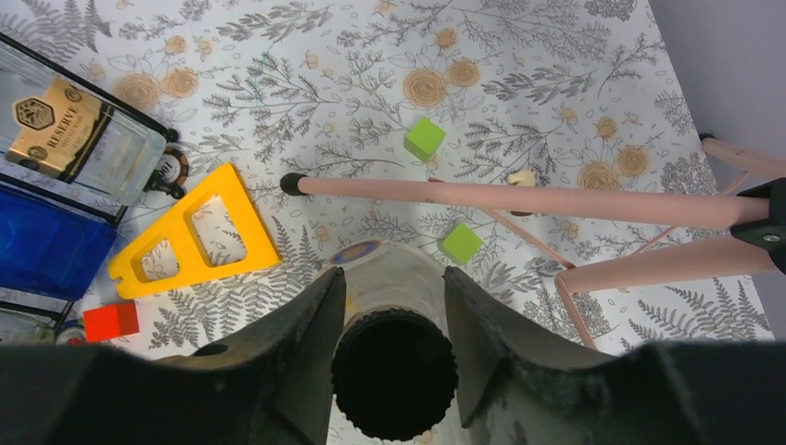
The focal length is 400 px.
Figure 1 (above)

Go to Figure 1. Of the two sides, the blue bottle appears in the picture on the left.
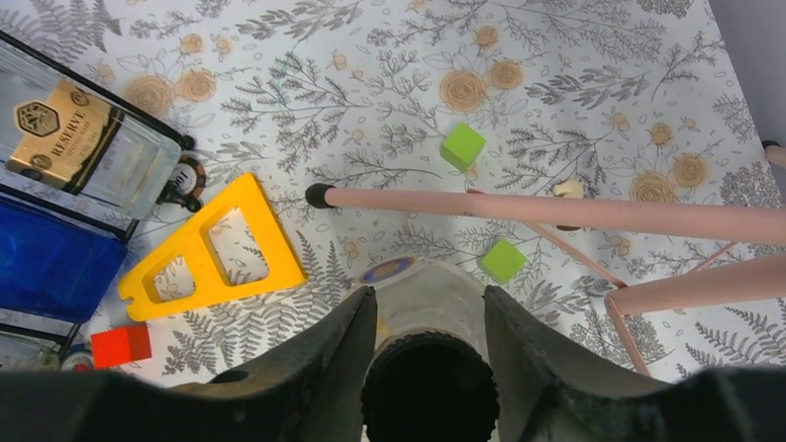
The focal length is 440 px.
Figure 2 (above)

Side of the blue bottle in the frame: left.
